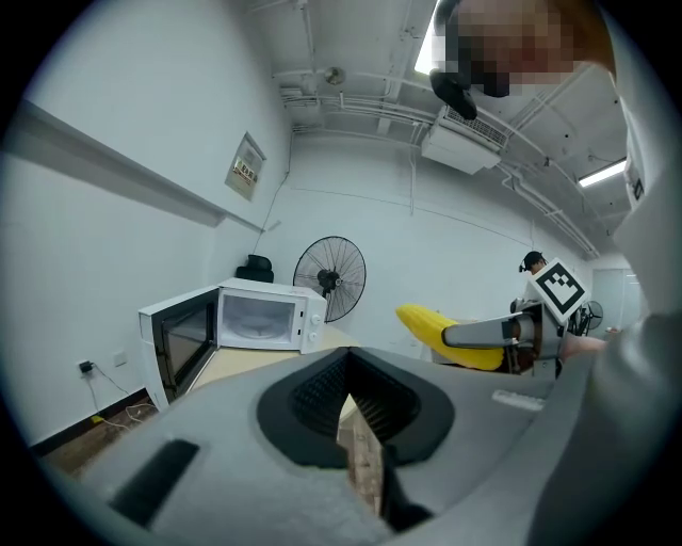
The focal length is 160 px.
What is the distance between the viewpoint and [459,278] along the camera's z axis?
1.920 m

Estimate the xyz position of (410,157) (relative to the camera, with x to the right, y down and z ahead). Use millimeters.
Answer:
(948, -1607, 1916)

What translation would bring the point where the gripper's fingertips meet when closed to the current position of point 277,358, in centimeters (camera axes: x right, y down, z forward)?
(-26.8, 29.5, 45.0)

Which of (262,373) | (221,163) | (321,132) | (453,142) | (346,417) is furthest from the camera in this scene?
(321,132)

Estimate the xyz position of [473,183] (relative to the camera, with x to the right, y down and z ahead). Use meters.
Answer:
(2.018, -1.347, 1.926)

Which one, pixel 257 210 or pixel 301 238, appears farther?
pixel 301 238

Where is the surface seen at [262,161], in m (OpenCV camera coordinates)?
(-0.909, -1.219, 1.490)

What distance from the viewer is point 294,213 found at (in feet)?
6.413

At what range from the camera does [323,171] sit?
1.964m

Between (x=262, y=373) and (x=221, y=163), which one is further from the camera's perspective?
(x=221, y=163)

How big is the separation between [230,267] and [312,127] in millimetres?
2124

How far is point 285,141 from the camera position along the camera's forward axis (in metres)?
1.715

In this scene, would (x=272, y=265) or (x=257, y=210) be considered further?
(x=272, y=265)

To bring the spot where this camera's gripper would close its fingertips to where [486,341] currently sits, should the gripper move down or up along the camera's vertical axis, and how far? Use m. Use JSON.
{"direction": "down", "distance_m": 0.021}

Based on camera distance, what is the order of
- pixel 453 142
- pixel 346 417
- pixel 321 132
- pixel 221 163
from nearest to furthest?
pixel 346 417
pixel 221 163
pixel 453 142
pixel 321 132

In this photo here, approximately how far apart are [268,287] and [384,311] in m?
1.553

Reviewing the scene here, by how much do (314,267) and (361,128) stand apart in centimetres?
214.8

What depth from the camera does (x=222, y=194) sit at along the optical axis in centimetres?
105.7

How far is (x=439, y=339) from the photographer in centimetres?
17.4

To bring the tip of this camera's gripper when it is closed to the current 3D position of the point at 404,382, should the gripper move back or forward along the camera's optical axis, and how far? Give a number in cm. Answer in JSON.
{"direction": "back", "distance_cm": 4.4}

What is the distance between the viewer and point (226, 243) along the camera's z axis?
1.309 metres

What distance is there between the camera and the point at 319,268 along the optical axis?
1.425m

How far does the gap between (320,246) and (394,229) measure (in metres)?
1.056

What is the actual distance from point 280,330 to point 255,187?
5.112 ft

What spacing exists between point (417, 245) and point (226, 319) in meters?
2.041

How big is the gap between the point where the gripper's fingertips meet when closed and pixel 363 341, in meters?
2.013

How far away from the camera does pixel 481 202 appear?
1.926m
